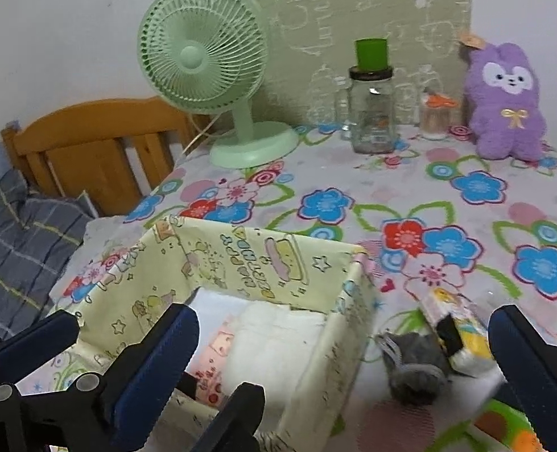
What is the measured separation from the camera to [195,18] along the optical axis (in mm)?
419

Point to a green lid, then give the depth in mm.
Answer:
(372, 55), 474 mm

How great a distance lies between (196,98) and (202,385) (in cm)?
40.8

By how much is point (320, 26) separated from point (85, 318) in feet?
1.985

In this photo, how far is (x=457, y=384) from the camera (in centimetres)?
23.3

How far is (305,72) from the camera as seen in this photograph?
2.132 ft

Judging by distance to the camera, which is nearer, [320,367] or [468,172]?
[320,367]

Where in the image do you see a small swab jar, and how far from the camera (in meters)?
[437, 117], 0.541 meters

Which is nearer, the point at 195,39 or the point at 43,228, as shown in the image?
the point at 195,39

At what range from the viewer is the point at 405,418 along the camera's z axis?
22.4cm

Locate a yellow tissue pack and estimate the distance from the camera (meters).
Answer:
[459,324], 0.227 meters

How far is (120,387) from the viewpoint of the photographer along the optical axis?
0.075m

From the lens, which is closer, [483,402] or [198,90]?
[483,402]

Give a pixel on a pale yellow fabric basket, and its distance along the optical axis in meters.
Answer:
(329, 347), 0.188 meters

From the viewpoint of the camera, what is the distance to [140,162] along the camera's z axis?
89.2cm

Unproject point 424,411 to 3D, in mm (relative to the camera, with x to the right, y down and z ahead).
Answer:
(104, 144, 224)

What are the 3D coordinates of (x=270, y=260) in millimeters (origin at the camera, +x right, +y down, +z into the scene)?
(-7, 28, 287)

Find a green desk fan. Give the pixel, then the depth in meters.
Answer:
(209,63), 0.458 meters

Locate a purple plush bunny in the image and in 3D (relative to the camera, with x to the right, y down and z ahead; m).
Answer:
(508, 103), at (0.357, -0.195, 0.442)

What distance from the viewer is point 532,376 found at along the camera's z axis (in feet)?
0.225

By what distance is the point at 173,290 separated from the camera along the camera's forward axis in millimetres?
336

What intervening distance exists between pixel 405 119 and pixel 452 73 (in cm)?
13.5

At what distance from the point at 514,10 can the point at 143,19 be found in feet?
2.088
